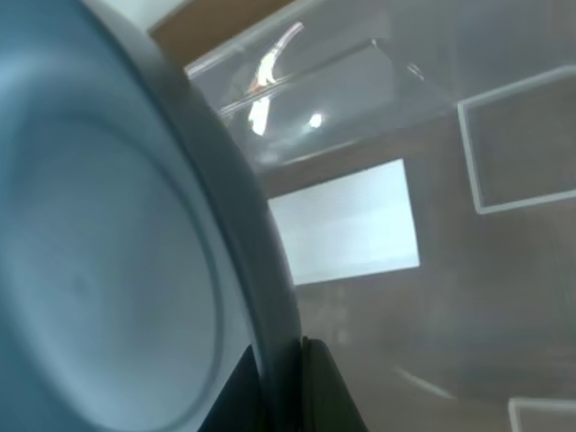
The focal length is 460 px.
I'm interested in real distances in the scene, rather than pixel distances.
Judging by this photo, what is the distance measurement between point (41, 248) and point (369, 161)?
21.8cm

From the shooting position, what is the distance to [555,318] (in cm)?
24.2

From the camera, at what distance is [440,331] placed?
277mm

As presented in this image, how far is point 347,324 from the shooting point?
1.035 feet

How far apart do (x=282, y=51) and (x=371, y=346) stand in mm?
219

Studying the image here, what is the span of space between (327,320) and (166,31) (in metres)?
0.37

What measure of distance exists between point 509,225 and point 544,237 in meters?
0.02

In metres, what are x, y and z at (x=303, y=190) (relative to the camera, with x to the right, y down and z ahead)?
(0.012, -0.020, 0.351)

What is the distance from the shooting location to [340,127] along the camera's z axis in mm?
337

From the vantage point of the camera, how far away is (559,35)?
0.842ft

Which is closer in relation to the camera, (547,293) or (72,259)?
(72,259)

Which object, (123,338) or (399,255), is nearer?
(123,338)

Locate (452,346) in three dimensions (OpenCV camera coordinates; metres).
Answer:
(0.096, 0.076, 0.272)

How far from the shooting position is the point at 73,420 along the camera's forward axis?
0.564 ft

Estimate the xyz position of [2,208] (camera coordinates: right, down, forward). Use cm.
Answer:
(-10.9, -0.3, 16.9)

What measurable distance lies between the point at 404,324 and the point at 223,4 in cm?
34.9

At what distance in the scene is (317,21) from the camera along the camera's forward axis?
1.026ft

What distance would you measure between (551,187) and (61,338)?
24.9cm

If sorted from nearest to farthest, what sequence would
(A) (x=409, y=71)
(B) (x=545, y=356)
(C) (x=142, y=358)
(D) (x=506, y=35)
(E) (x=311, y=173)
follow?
(C) (x=142, y=358) → (B) (x=545, y=356) → (D) (x=506, y=35) → (A) (x=409, y=71) → (E) (x=311, y=173)

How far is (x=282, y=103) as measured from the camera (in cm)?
37.3

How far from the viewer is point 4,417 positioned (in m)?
0.17

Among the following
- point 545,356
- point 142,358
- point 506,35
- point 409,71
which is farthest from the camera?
point 409,71

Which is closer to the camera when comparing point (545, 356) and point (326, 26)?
point (545, 356)
